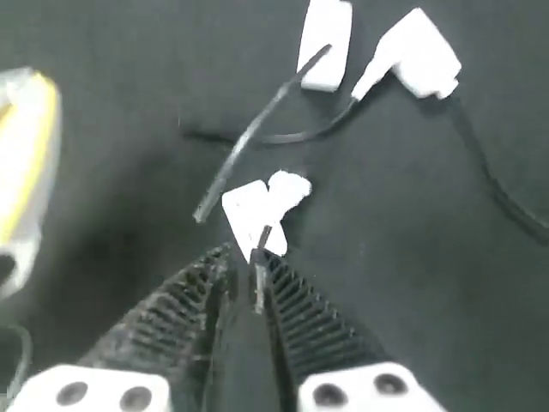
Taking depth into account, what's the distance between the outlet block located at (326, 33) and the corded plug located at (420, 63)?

Roughly 6.0 cm.

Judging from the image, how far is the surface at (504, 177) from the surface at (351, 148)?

Approximately 10.7 cm.

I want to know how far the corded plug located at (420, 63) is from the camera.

The depth is 23.7 cm.

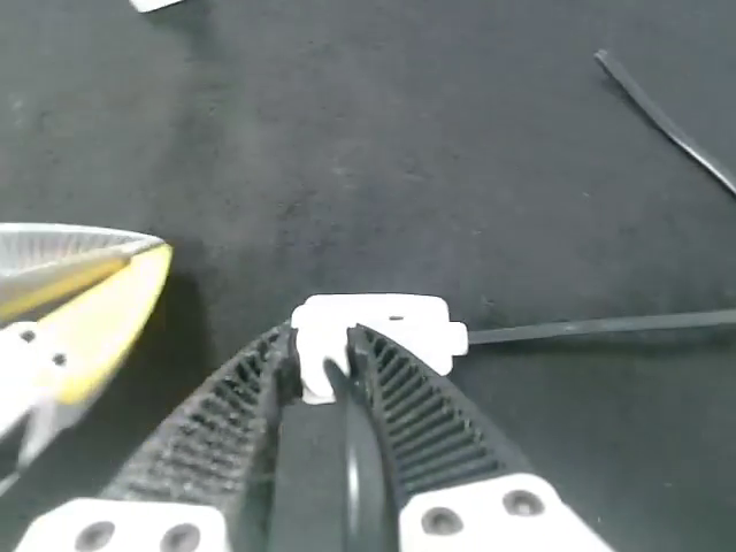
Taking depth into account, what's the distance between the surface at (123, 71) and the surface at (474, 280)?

Roughly 17.1 cm.

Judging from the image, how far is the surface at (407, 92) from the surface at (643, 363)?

Approximately 13.8 cm.

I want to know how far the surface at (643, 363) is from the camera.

The depth is 18.8 cm.

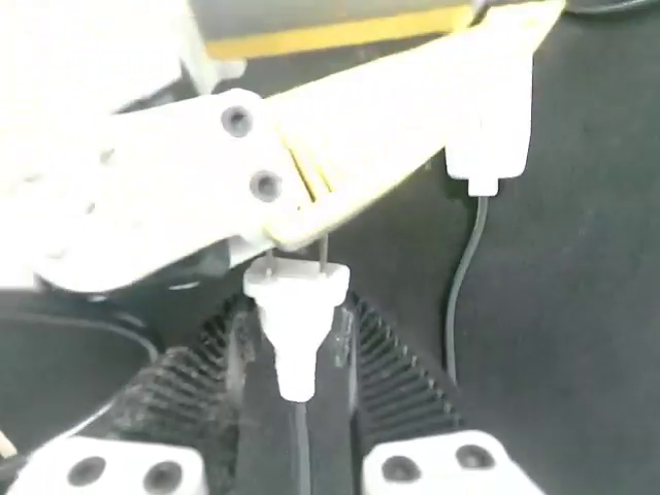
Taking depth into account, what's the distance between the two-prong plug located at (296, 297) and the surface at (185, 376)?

Roughly 3.4 cm.

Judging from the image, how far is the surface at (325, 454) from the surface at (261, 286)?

Approximately 13.8 cm.

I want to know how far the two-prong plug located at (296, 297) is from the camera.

The depth is 11.8 cm.

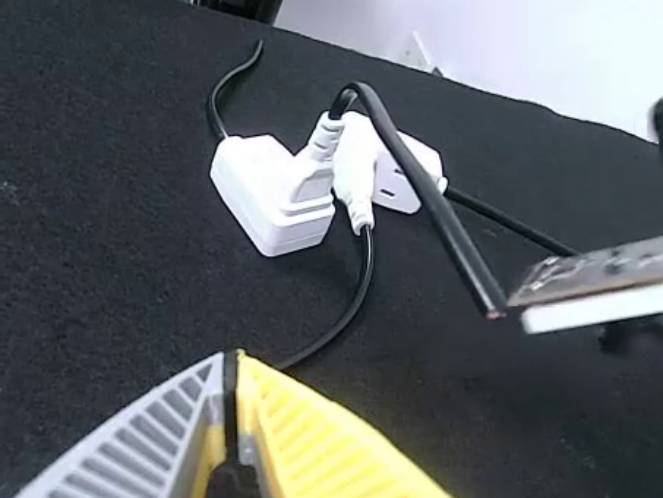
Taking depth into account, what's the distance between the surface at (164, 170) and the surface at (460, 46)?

Roughly 132.4 cm.

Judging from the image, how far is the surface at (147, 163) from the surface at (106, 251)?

Approximately 5.3 cm.

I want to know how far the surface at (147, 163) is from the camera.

The depth is 25.7 cm.

